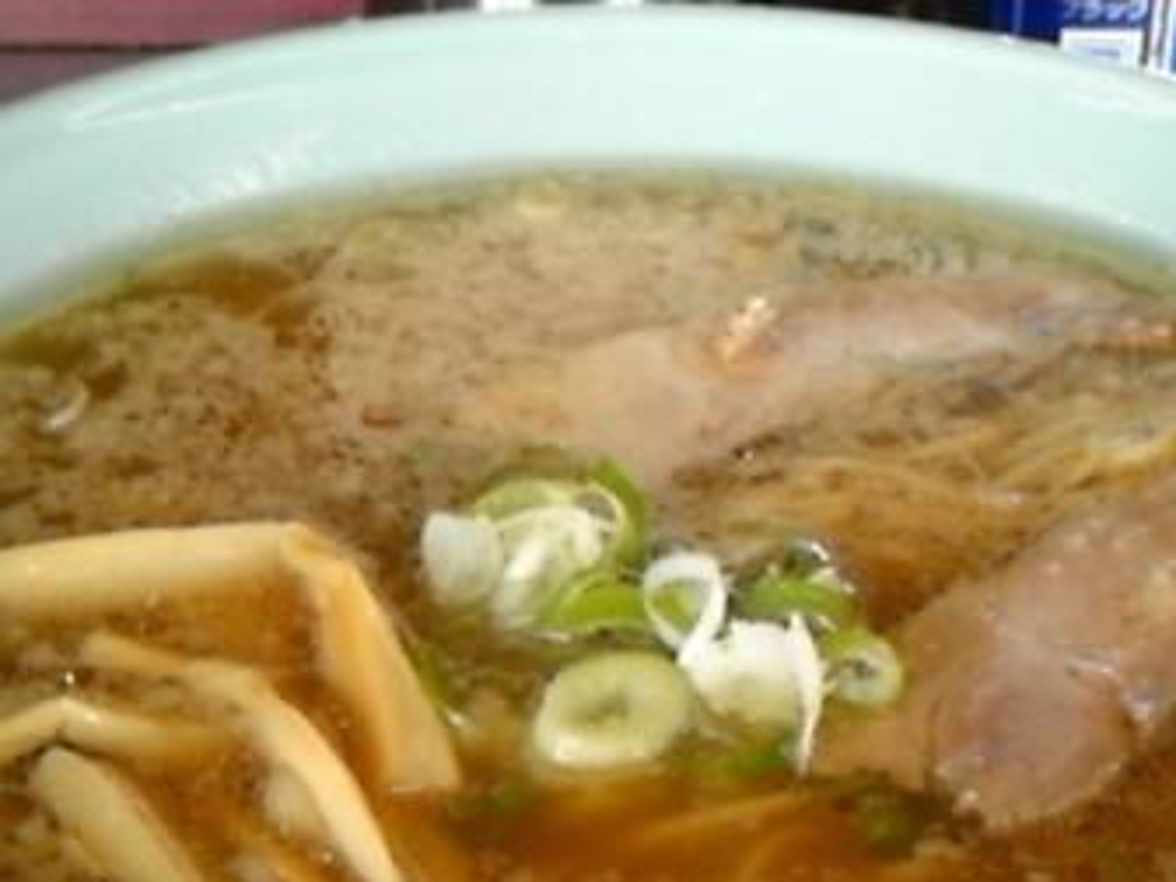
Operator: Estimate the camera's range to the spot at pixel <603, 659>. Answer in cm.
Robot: 34.5
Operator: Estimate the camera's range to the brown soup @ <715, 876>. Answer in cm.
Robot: 33.0
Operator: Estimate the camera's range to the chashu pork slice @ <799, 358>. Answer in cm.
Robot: 39.1
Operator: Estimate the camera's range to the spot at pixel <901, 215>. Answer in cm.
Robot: 41.7
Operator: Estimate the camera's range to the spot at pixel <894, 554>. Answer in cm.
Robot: 37.0
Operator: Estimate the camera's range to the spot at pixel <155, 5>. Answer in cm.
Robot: 49.3
